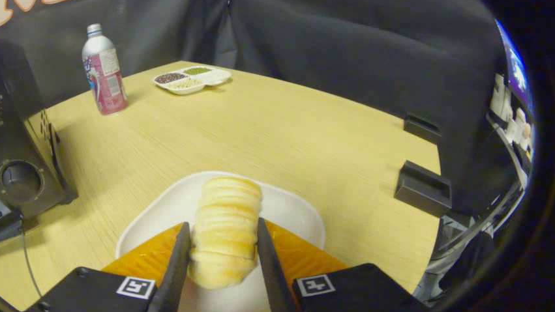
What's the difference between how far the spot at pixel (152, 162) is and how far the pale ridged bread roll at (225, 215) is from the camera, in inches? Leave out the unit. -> 2.8
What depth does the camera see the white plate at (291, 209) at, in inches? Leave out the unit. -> 6.7
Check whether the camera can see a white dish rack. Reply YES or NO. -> NO.
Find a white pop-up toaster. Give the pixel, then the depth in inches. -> No white pop-up toaster visible.
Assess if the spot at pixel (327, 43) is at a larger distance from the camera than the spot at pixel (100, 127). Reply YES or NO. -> YES.
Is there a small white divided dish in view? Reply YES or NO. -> YES.
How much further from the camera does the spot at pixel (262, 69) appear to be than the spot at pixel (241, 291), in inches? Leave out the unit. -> 26.5
